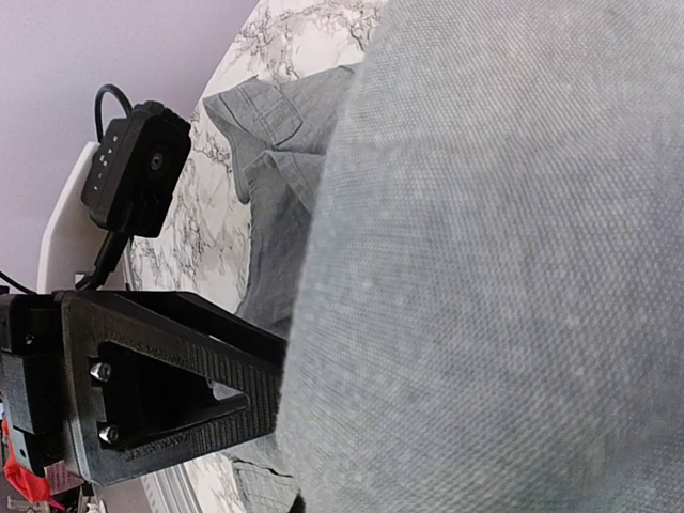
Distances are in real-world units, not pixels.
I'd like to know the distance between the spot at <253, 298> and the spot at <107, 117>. Approximately 40 centimetres.
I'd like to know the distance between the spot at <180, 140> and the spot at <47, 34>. Approximately 42 centimetres.
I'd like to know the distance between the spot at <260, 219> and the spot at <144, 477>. Approximately 35 centimetres.
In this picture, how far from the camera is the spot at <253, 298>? I'd estimate 23 centimetres.
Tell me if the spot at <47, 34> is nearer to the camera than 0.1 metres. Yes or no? No
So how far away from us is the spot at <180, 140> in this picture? 14 centimetres or so.
